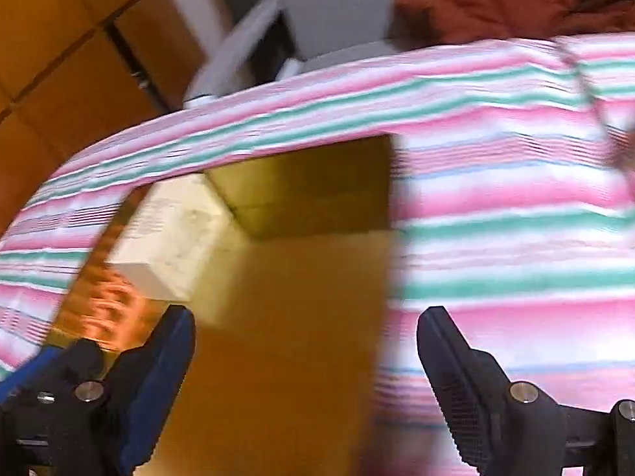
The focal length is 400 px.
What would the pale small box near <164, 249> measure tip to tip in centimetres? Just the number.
10.8
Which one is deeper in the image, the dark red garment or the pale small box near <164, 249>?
dark red garment
